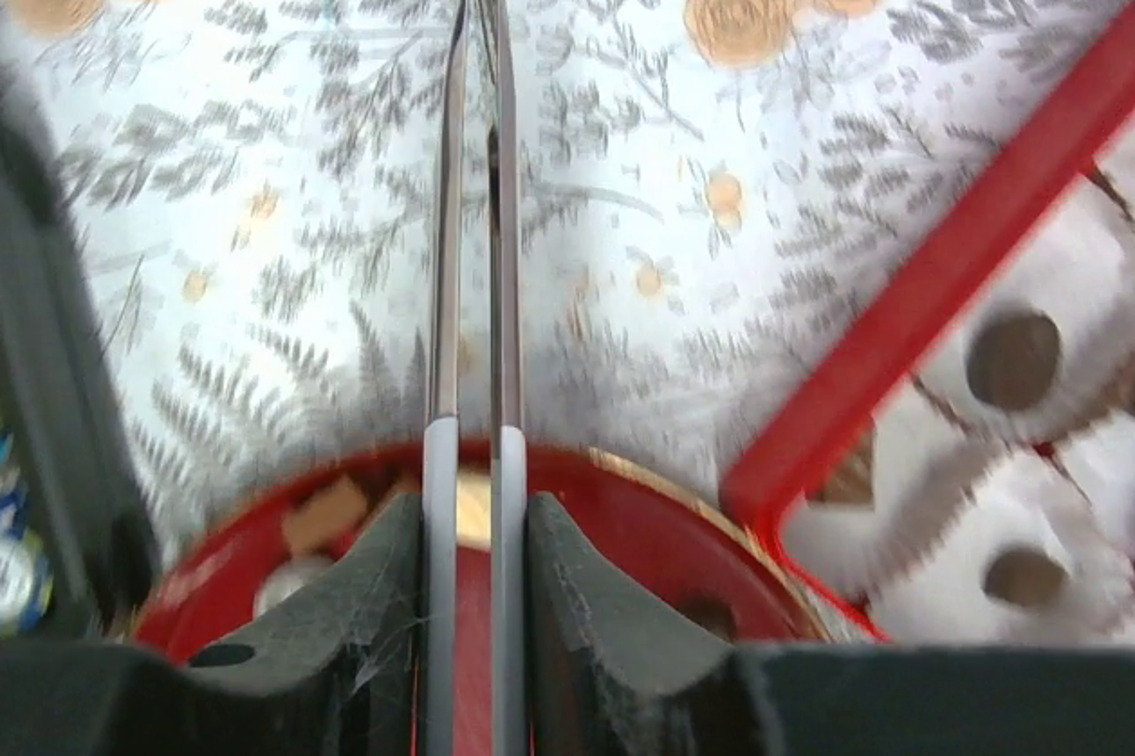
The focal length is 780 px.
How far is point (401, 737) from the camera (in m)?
0.114
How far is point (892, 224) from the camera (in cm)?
29.0
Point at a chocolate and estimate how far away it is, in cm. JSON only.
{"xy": [1015, 350], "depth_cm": 27.6}
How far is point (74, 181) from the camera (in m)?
0.308
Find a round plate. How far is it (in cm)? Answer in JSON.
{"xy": [675, 545], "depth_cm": 30.5}
